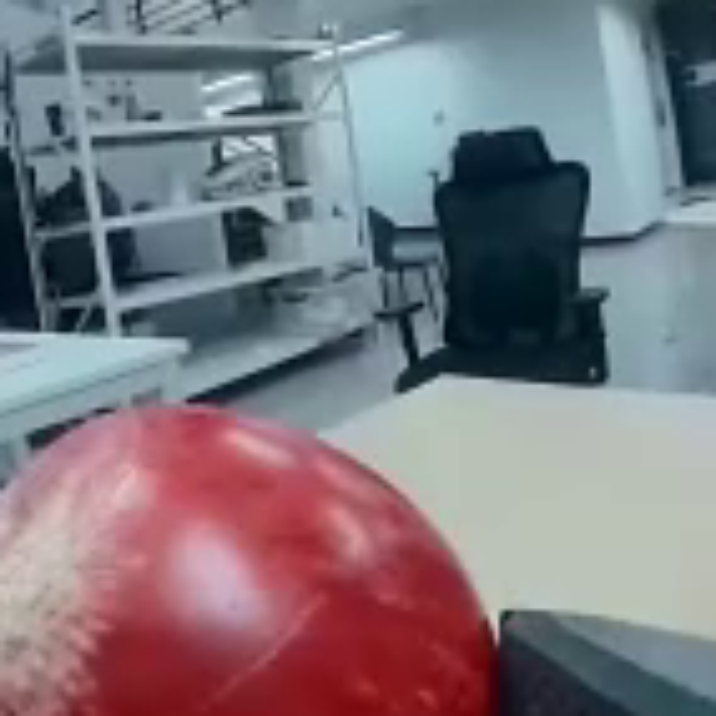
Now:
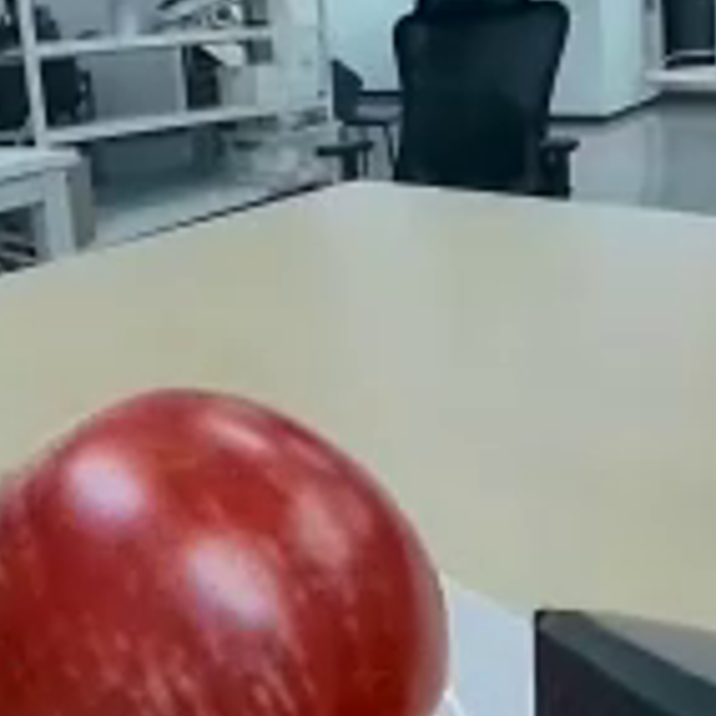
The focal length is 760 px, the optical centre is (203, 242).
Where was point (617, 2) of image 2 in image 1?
[630, 120]
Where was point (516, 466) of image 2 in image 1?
[594, 582]
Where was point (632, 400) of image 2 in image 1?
[652, 541]
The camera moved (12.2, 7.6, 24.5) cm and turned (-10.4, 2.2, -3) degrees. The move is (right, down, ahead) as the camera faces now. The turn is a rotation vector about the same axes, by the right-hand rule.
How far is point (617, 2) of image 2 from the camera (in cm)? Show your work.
Match in image 1: (630, 120)
Lens distortion: too large to triangulate
Depth by eye ≈ 468.3 cm
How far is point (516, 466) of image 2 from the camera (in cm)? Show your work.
Match in image 1: (594, 582)
Lens distortion: too large to triangulate
Depth by eye ≈ 23.6 cm
